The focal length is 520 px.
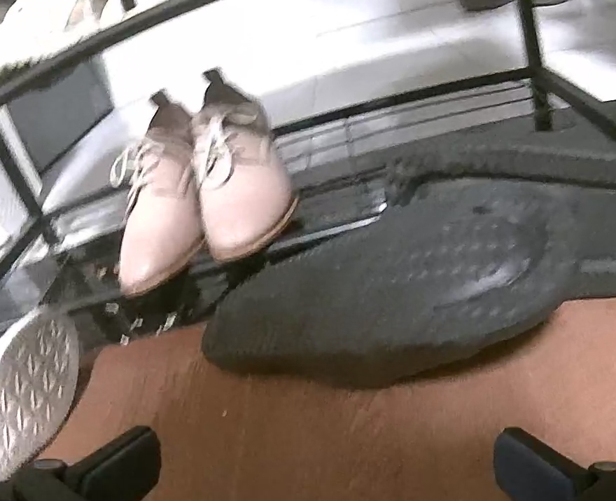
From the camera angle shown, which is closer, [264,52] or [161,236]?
[161,236]

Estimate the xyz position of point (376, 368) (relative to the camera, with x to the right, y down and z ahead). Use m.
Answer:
(0.040, 0.068, 0.295)

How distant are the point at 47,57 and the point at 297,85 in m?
0.782

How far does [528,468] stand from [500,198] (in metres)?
0.218

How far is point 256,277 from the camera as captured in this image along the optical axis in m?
0.403

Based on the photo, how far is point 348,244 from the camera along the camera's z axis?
1.141ft

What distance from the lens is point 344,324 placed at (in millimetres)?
306

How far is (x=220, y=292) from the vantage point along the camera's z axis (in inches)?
18.97

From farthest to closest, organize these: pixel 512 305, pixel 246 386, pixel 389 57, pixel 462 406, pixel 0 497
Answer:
pixel 389 57 > pixel 246 386 > pixel 462 406 > pixel 512 305 > pixel 0 497

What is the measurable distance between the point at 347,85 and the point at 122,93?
109.5 centimetres

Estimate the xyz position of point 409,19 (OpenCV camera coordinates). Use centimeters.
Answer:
(28.6, -68.0, 139.7)

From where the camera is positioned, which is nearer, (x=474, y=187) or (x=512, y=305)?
(x=512, y=305)

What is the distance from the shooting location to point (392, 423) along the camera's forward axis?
300 mm

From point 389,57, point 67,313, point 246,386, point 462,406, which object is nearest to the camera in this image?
point 462,406

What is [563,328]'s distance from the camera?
0.314m

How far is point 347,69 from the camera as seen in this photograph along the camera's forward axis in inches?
42.27

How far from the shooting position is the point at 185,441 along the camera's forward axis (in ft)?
1.113

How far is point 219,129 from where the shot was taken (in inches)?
17.51

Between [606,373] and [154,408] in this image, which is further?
[154,408]

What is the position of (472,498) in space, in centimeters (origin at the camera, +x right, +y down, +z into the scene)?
(8.6, 12.8, 24.1)

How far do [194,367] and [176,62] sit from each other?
4.960 feet

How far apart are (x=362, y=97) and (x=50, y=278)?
22.63 inches

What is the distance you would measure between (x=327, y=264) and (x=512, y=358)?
137mm
